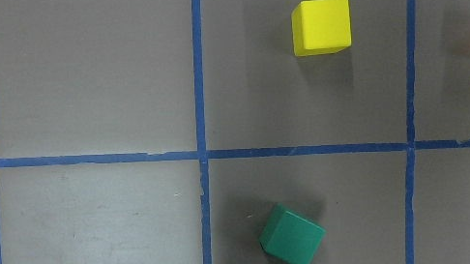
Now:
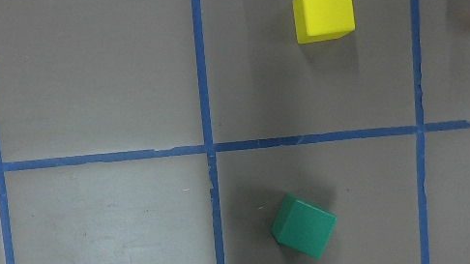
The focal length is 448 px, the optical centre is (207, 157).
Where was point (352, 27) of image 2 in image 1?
[348, 43]
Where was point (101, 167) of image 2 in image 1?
[93, 168]
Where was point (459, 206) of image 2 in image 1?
[445, 224]
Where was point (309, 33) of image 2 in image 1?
[306, 46]
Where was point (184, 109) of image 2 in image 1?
[179, 115]
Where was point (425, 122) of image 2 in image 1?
[416, 140]
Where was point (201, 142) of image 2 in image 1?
[194, 148]
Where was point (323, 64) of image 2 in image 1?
[318, 77]
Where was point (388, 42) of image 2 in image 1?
[383, 59]
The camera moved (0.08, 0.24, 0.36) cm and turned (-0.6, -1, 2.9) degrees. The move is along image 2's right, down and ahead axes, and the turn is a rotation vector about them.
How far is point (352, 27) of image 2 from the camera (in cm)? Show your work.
Match in image 1: (348, 43)
Lens distortion: small
With the camera's turn undone = (348, 43) rotated by (0.6, 1, -2.9) degrees = (351, 30)
Shift in y = 30 - 27 = 3 px, too small to triangulate
Estimated depth ≈ 45.3 cm
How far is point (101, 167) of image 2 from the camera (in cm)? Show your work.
Match in image 1: (93, 168)
Lens distortion: small
With the camera's turn undone = (93, 168) rotated by (0.6, 1, -2.9) degrees = (102, 169)
Shift in y = 169 - 167 = 2 px, too small to triangulate
Estimated depth ≈ 50.7 cm
